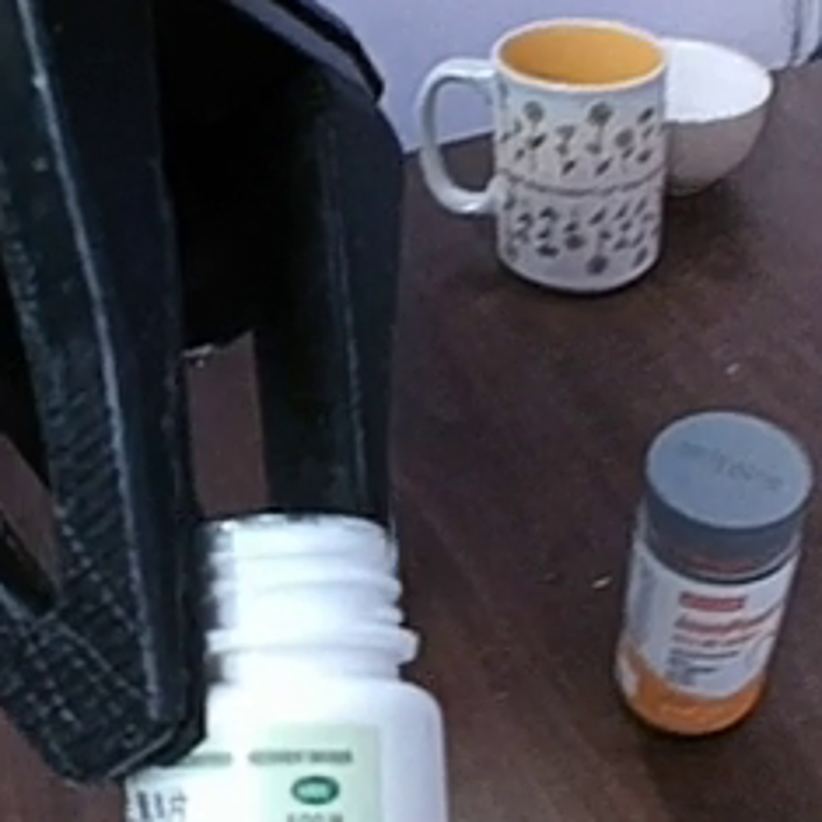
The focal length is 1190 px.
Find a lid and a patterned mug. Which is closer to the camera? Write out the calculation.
Lid: pixel (725, 473), depth ≈ 33.5 cm
Patterned mug: pixel (575, 194), depth ≈ 55.7 cm
Compare the depths: 33.5 < 55.7
Answer: lid
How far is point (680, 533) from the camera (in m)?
0.332
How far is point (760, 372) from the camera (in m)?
0.529
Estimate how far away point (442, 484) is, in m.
0.504
